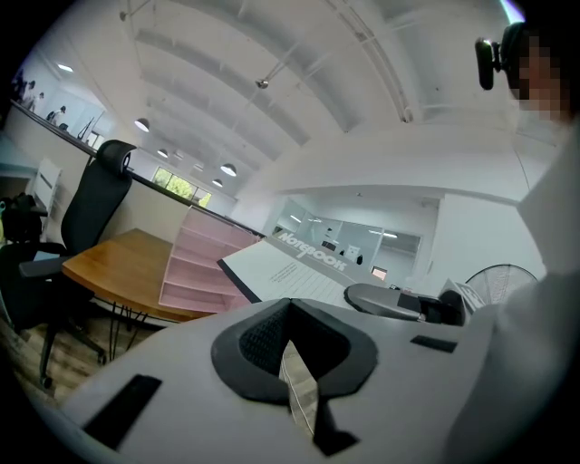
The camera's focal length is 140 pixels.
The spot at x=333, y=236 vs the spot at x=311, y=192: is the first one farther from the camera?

Yes.

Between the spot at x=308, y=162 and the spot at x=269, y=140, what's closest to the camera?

The spot at x=308, y=162.

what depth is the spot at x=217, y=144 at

Roughly 4.04 m.

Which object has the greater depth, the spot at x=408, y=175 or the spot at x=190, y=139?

The spot at x=190, y=139.

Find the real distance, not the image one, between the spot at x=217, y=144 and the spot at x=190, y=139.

Roughly 1.20 m.

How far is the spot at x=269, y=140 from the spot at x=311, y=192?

Roughly 2.30 m.

